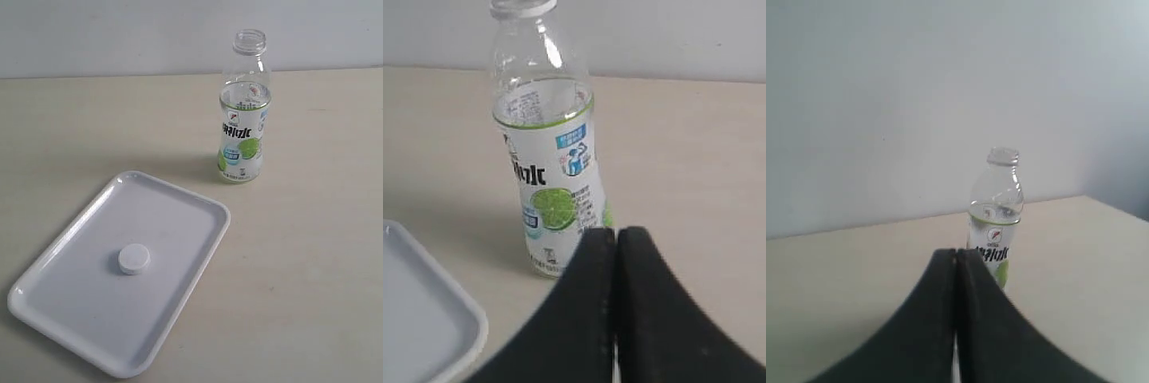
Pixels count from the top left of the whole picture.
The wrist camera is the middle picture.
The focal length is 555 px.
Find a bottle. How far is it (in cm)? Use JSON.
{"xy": [548, 148], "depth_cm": 37.7}
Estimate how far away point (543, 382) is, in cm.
6.4
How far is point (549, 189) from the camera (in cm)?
39.7
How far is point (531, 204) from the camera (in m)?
0.410
